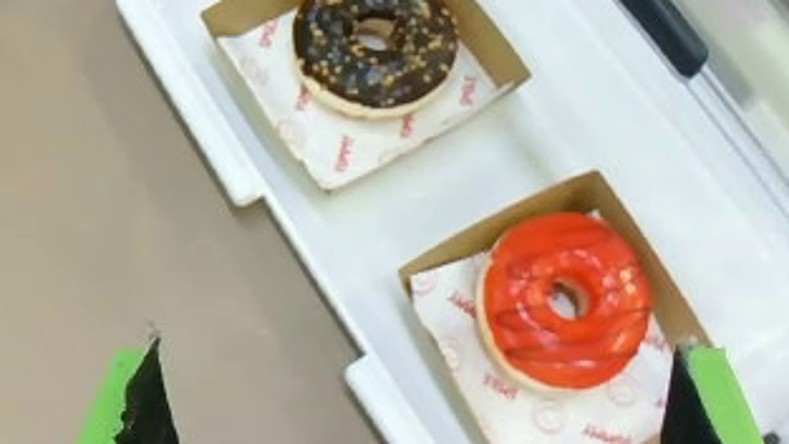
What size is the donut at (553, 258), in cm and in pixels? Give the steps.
Actual span ≈ 9.2 cm
Edges: (564, 213), (564, 389)
Apparent span = 389 - 213 = 176 px
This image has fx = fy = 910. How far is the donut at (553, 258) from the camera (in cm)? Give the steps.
Depth = focal length * actual span / apparent span = 910 * 9.2 / 176 = 47.6 cm
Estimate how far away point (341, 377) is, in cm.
45.0
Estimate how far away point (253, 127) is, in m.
0.496
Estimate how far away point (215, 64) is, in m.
0.508
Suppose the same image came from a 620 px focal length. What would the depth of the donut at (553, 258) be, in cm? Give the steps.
Depth = focal length * actual span / apparent span = 620 * 9.2 / 176 = 32.4 cm
